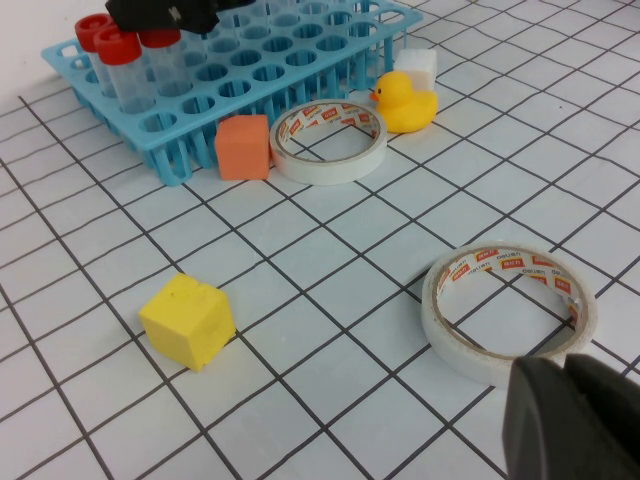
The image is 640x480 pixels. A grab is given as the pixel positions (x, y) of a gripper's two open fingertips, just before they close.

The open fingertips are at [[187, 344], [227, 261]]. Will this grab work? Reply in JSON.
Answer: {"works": false, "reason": "finger_hits_object"}

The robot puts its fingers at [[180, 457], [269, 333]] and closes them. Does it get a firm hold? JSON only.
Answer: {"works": false, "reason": "misses"}

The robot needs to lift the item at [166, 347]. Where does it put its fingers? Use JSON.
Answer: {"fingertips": [[144, 386], [233, 287]]}

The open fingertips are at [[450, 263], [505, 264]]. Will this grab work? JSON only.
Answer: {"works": false, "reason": "too_narrow"}

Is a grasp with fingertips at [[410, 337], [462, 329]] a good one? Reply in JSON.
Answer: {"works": true}

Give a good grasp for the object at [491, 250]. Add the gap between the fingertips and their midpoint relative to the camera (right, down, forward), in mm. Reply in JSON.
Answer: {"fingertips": [[405, 288], [464, 301]], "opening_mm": 35, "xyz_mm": [66, 29, 360]}

